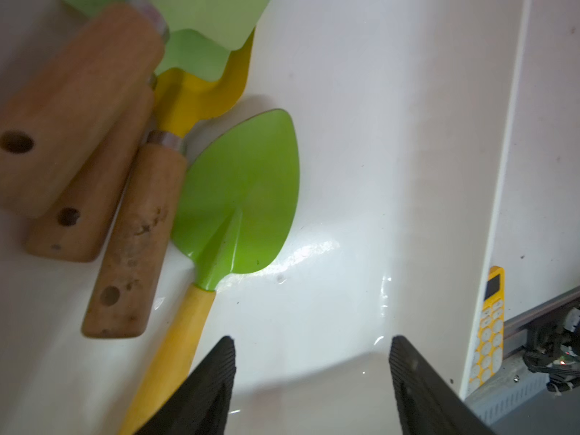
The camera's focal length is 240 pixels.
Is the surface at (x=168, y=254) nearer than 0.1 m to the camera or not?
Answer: no
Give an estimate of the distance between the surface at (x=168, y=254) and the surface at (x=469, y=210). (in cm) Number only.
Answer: 19.5
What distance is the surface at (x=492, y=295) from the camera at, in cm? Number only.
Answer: 23.8
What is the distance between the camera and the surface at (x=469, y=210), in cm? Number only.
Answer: 15.1
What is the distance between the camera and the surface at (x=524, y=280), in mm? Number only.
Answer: 278
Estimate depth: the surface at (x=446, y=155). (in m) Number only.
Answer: 0.164
